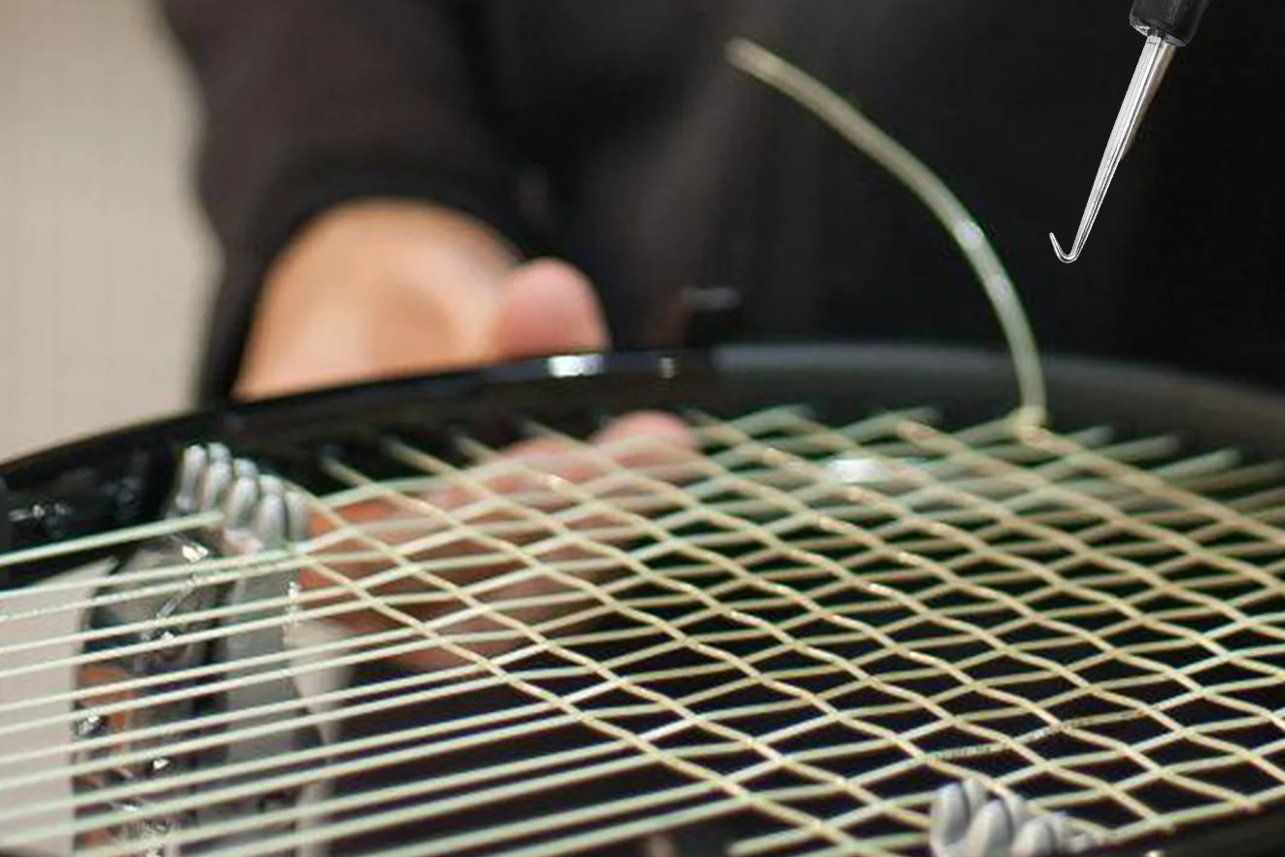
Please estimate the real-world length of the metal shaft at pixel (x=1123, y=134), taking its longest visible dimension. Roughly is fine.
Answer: 4cm.
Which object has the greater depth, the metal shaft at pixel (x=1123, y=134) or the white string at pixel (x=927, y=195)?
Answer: The white string.
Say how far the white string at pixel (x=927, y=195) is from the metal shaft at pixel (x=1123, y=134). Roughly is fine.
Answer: 21cm.
